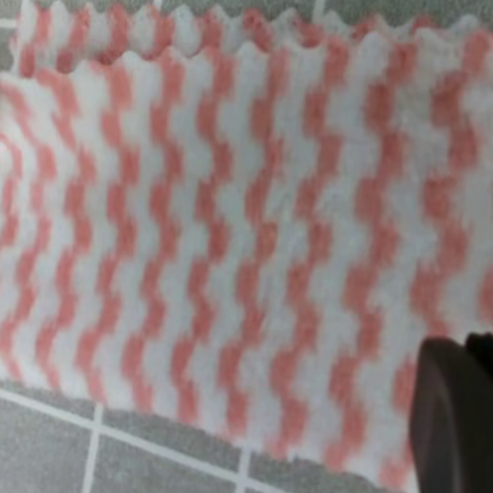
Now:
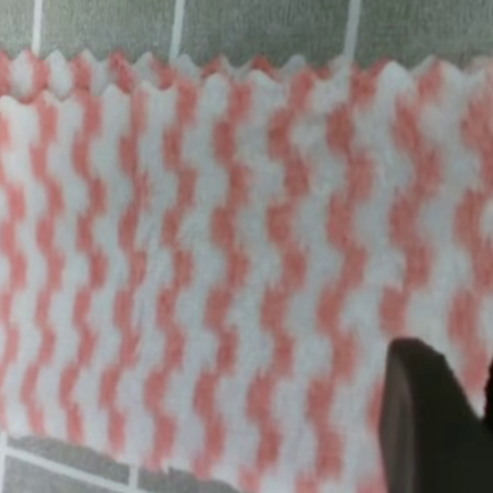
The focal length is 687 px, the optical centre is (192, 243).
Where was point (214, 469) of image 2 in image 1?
[350, 461]
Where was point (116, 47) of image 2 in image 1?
[250, 3]
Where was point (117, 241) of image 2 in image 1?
[243, 211]
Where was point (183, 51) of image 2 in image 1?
[329, 9]
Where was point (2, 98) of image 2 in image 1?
[126, 53]
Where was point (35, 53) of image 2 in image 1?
[158, 9]
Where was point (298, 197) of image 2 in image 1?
[464, 170]
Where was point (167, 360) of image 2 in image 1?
[298, 340]
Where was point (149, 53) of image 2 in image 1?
[291, 10]
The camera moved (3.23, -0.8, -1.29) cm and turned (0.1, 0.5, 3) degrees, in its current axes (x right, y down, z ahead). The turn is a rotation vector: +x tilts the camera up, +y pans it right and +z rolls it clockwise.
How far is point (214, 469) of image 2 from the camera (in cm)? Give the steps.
Same point in image 1: (350, 461)
Lens distortion: small
Without the rotation = (350, 461) rotated by (-0.1, -0.5, -3) degrees = (355, 453)
Parallax in x = 355 - 214 = 141 px
Pixels from centre = 355 - 192 = 163 px
Depth = (focal length * move right - pixels from centre * move ahead) / parallax = (687 * 3.23 - 163 * (-1.29)) / 141 = (2219.01 - (-210.27)) / 141 = 2429.28 / 141 = 17.2 cm
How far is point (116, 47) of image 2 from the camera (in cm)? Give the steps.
Same point in image 1: (250, 3)
Lens distortion: small
Without the rotation = (250, 3) rotated by (-0.1, -0.5, -3) degrees = (231, 2)
Parallax in x = 231 - 116 = 115 px
Pixels from centre = 231 - 192 = 39 px
Depth = (focal length * move right - pixels from centre * move ahead) / parallax = (687 * 3.23 - 39 * (-1.29)) / 115 = (2219.01 - (-50.31)) / 115 = 2269.32 / 115 = 19.7 cm
